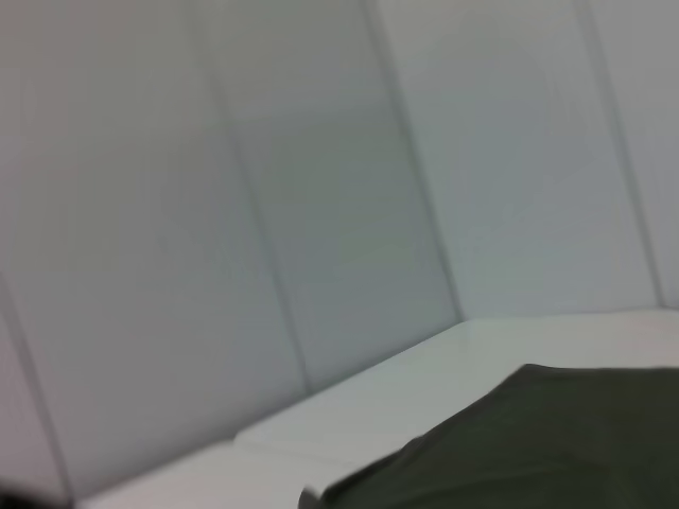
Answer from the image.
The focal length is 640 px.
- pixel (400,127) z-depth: 1272 mm
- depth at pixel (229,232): 1023 mm
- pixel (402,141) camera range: 1273 mm
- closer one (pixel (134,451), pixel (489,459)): pixel (489,459)
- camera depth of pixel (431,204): 1311 mm
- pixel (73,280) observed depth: 875 mm
